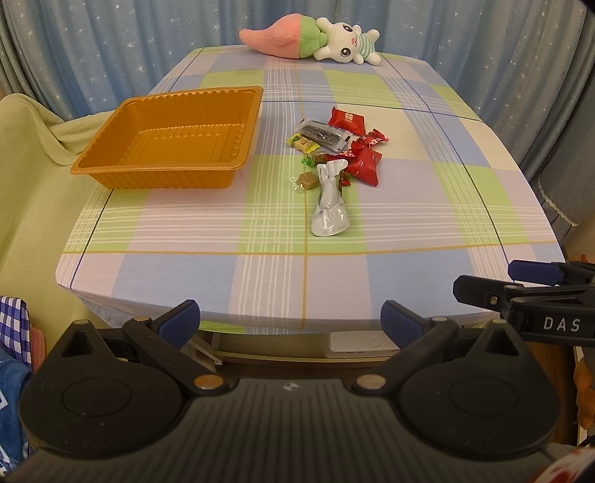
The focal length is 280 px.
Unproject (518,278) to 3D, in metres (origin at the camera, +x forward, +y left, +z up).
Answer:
(0.185, -0.208, -0.040)

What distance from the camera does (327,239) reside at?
0.326m

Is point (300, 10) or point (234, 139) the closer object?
point (234, 139)

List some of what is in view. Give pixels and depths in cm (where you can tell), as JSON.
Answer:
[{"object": "silver pouch", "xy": [329, 203], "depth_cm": 33.2}, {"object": "brown caramel", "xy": [307, 180], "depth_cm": 36.4}, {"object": "checked tablecloth", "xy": [409, 208], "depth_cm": 35.6}, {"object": "green-covered seat", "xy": [34, 193]}, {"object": "yellow candy", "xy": [303, 142], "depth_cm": 41.3}, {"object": "dark sachet", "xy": [322, 133], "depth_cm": 41.4}]

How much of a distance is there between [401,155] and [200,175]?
31.6 centimetres

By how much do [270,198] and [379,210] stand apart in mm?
145

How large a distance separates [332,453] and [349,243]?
0.963ft

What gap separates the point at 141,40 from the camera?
71.6cm

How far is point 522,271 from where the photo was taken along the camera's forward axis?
0.181 m

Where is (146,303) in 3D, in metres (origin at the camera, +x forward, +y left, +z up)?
(0.274, 0.160, -0.077)

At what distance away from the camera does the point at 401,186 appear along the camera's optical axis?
1.247 feet

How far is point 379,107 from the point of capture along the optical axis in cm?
51.0

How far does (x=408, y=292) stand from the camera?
0.940 feet

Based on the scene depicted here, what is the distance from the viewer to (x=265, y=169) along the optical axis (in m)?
0.393

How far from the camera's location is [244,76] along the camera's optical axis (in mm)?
583

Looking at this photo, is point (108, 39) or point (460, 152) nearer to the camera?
point (460, 152)

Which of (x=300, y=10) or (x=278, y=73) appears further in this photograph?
(x=300, y=10)

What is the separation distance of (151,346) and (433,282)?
0.306m
